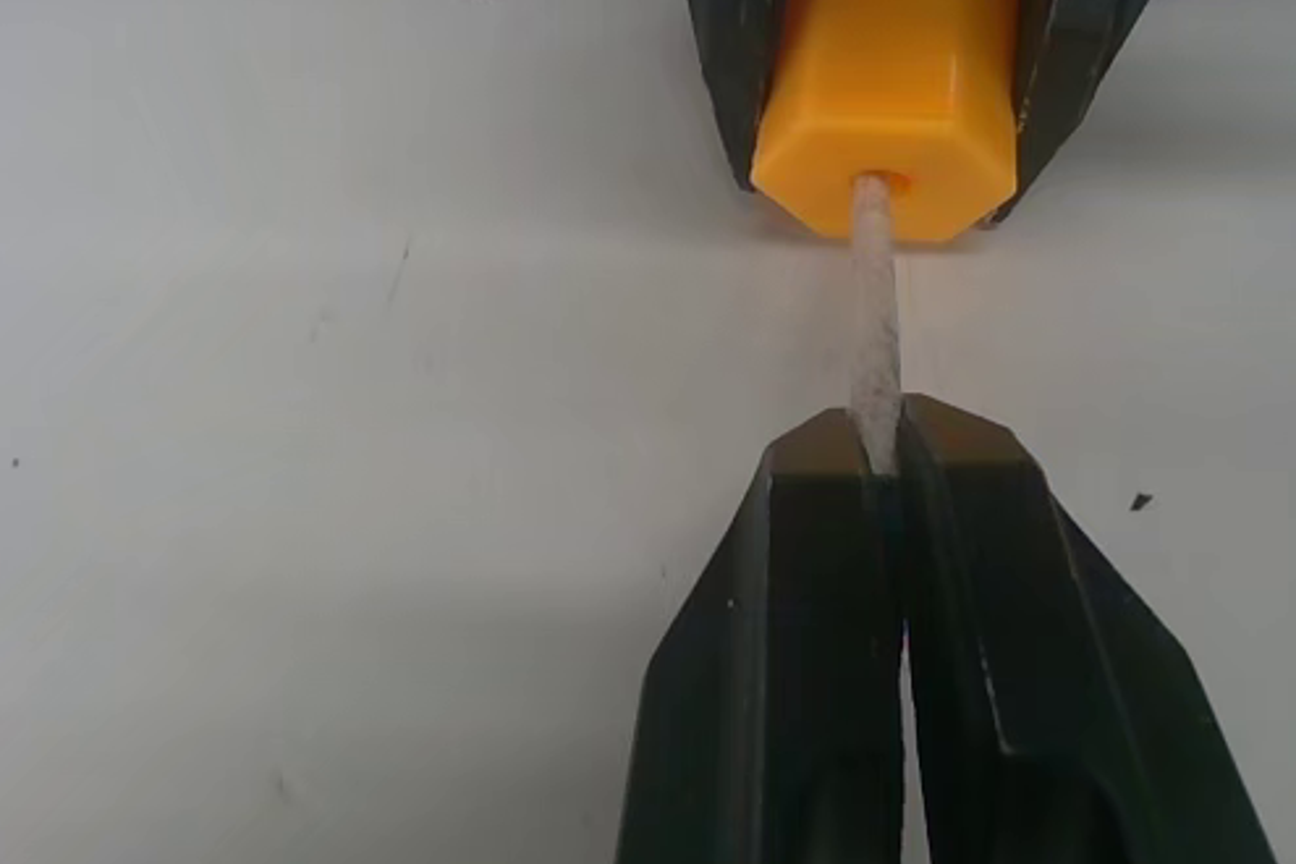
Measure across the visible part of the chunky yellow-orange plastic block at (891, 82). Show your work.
Real size ~ 2.8 cm
Edge pixels: (773, 82), (1009, 82)
Size in pixels = 1009 - 773 = 236 px
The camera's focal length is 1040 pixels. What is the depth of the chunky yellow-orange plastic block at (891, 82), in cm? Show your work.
Distance from the camera = focal length * real size / size in pixels = 1040 * 2.8 / 236 = 12.3 cm
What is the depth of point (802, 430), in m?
0.090
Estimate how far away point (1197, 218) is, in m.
0.137
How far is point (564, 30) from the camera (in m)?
0.155
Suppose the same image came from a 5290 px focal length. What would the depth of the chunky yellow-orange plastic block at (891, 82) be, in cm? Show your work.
Distance from the camera = focal length * real size / size in pixels = 5290 * 2.8 / 236 = 62.8 cm
